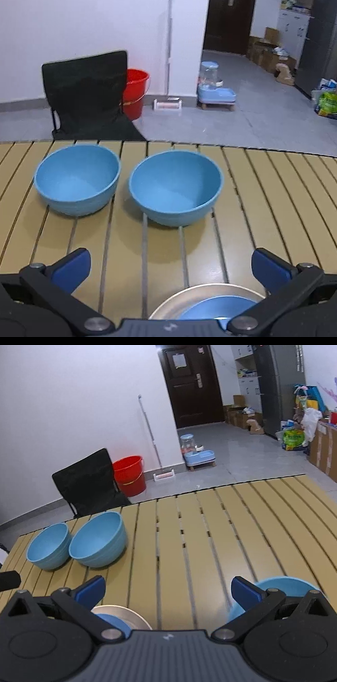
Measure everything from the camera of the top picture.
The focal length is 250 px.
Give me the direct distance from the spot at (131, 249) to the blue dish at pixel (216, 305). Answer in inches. 6.1
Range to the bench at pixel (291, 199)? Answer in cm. 47.2
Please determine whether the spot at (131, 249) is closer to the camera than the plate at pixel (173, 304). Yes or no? No
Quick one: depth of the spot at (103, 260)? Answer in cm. 34.5
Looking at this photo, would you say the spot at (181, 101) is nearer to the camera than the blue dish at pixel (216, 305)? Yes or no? No
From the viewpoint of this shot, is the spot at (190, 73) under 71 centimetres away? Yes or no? No
